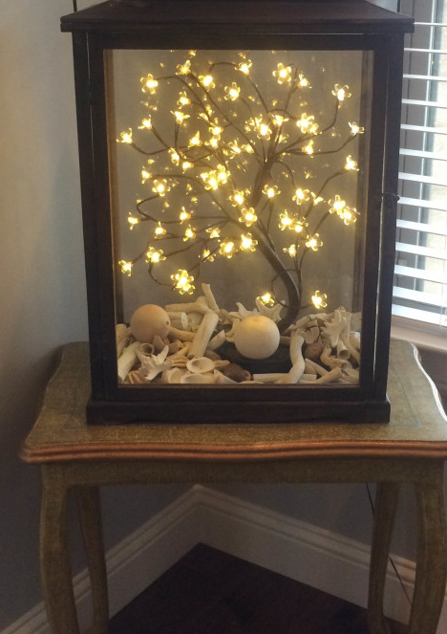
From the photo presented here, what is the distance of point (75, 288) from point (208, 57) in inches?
24.3

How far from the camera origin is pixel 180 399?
1.42m

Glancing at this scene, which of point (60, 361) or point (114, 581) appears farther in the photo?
point (114, 581)

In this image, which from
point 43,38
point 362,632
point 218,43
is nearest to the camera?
point 218,43

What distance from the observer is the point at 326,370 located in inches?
56.2

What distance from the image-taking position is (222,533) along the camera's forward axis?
86.9 inches

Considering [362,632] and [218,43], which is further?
[362,632]

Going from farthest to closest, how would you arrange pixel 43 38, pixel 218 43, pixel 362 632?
pixel 362 632 > pixel 43 38 > pixel 218 43

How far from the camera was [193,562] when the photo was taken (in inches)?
85.6

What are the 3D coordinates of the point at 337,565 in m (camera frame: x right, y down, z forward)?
(0.25, 0.55, 2.04)

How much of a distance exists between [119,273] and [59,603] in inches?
21.0

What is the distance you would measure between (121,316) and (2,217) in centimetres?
30

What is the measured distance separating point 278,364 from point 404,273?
0.48 m

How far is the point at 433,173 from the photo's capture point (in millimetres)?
1760

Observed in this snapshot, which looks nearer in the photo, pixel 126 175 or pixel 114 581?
pixel 126 175

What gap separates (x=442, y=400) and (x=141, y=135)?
0.85m

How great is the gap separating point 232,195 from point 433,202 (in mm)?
550

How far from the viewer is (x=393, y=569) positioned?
1962 mm

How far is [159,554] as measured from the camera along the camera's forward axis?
6.93 feet

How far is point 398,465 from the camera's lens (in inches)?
54.8

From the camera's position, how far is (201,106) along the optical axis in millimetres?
1318

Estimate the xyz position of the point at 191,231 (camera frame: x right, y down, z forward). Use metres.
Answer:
(-0.05, -0.13, 1.38)

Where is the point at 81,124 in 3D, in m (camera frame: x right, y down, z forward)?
(-0.20, -0.28, 1.28)
